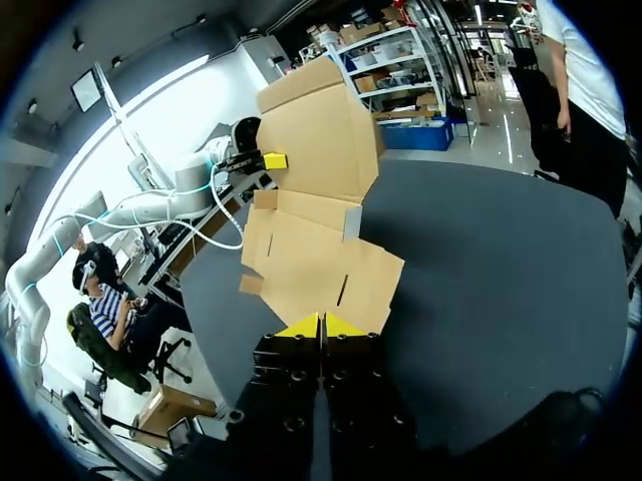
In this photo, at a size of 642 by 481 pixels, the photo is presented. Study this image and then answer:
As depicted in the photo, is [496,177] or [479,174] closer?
[496,177]

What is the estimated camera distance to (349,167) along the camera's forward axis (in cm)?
22.4

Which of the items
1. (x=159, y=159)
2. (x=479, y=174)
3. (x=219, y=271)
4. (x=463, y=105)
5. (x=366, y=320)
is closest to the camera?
(x=366, y=320)

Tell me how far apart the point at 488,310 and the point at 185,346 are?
217.6cm

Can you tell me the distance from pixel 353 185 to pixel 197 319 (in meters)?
0.49

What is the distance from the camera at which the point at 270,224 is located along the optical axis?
1.191 ft

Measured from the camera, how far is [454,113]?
1.75m

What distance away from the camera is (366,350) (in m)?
0.08

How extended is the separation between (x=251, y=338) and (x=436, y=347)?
0.30m

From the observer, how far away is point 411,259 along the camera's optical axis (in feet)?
1.02

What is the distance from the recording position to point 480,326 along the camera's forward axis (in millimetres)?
190

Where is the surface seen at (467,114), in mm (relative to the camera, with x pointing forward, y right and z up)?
(1700, 1686, 1474)

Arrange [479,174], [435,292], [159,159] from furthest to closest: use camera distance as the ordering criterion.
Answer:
[159,159], [479,174], [435,292]

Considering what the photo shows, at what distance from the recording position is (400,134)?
206.8cm

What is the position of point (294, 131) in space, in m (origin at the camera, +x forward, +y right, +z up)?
(0.263, -0.040, 0.151)

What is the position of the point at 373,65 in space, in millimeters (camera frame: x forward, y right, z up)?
(1822, 600, 2094)

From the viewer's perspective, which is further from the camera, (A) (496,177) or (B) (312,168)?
(A) (496,177)

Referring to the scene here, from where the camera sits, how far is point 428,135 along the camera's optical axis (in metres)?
1.83

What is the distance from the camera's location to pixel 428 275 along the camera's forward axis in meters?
0.28

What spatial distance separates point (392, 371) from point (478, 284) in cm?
16.3

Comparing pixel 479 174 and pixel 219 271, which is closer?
pixel 479 174

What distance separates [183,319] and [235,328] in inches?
49.46

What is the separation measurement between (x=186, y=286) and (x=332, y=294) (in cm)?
60.2
